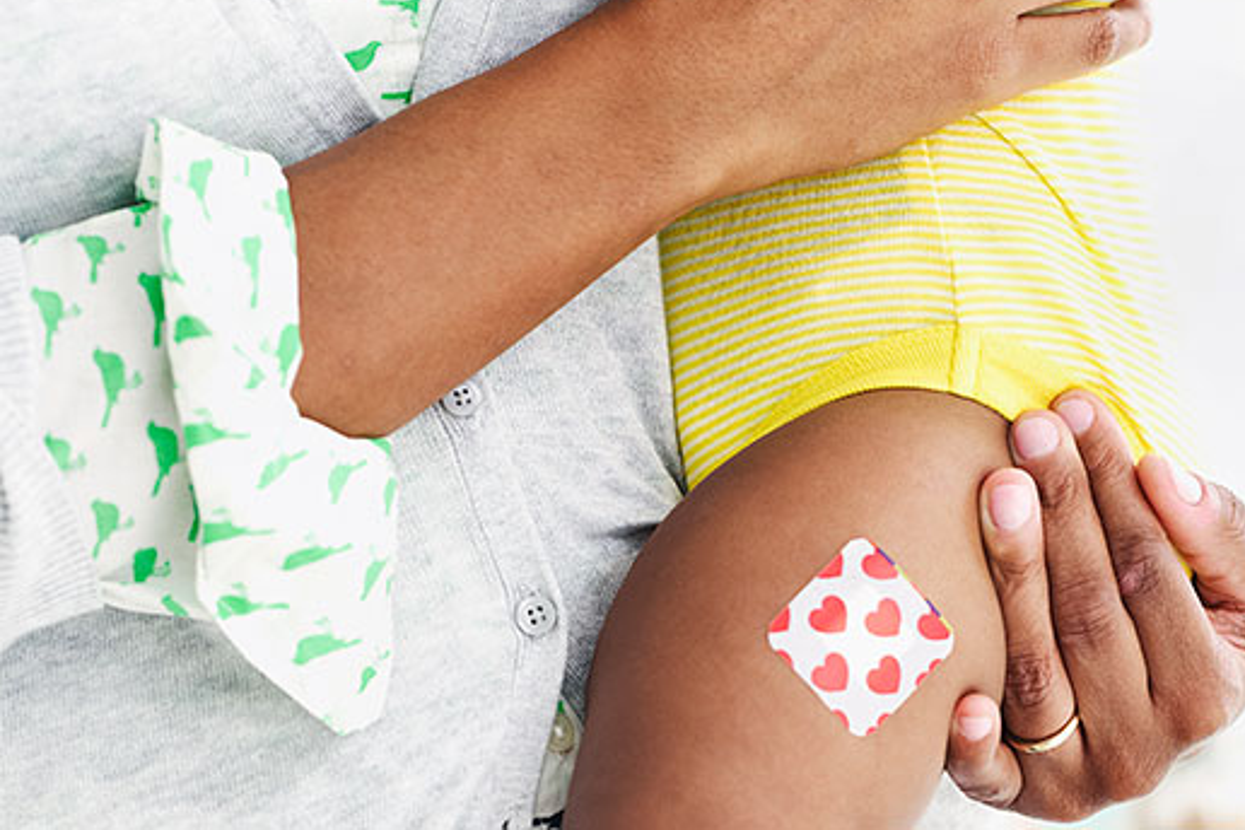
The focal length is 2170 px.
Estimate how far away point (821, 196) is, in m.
0.652
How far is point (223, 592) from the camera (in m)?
0.514
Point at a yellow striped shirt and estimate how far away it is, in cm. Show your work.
Location: (927, 281)
Opposite edges: (671, 334), (1144, 237)
Span in pixels = √((1144 − 671)² + (334 − 237)²) = 483 px
Real span ≈ 14.5 cm
Depth = focal length × real span ÷ span in pixels = 2170 × 14.5 ÷ 483 = 65.1 cm
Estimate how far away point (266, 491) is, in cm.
50.9
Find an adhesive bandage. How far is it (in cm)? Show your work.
Location: (860, 635)
Opposite edges: (840, 548), (881, 722)
Span in pixels = √((881 − 840)² + (722 − 548)²) = 179 px
Real span ≈ 5.0 cm
Depth = focal length × real span ÷ span in pixels = 2170 × 5.0 ÷ 179 = 60.6 cm
